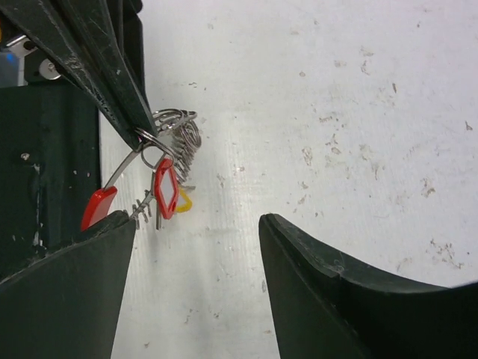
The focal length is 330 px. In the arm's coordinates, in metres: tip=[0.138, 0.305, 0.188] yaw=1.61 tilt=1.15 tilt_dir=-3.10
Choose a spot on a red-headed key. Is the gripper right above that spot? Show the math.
Red-headed key: at (166, 187)
Going straight down, the gripper lands at: (198, 247)
Gap right in the picture ≈ -0.016 m
Gap up in the picture ≈ 0.023 m
Picture right, in the arm's axes = (cos(yaw), sin(yaw)) = (cos(1.61), sin(1.61)) = (-0.039, 0.999)
Picture up, in the arm's axes = (-sin(yaw), cos(yaw)) = (-0.999, -0.039)
Move = gap right × picture right + gap up × picture up = -0.016 × (-0.039, 0.999) + 0.023 × (-0.999, -0.039) = (-0.022, -0.017) m
New position = tip + move = (0.138, 0.305) + (-0.022, -0.017) = (0.116, 0.288) m
Distance to move = √((-0.022)² + (-0.017)²) = 0.028 m
Lined up (within 0.02 m)? 0.028 ≥ 0.02, so no
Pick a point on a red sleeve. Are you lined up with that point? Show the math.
Red sleeve: at (98, 207)
Going straight down, the gripper lands at: (198, 247)
Gap right in the picture ≈ -0.050 m
Gap up in the picture ≈ 0.008 m
Picture right, in the arm's axes = (cos(yaw), sin(yaw)) = (cos(1.61), sin(1.61)) = (-0.039, 0.999)
Picture up, in the arm's axes = (-sin(yaw), cos(yaw)) = (-0.999, -0.039)
Move = gap right × picture right + gap up × picture up = -0.050 × (-0.039, 0.999) + 0.008 × (-0.999, -0.039) = (-0.006, -0.050) m
New position = tip + move = (0.138, 0.305) + (-0.006, -0.050) = (0.132, 0.255) m
Distance to move = √((-0.006)² + (-0.050)²) = 0.050 m
Lined up (within 0.02 m)? 0.050 ≥ 0.02, so no
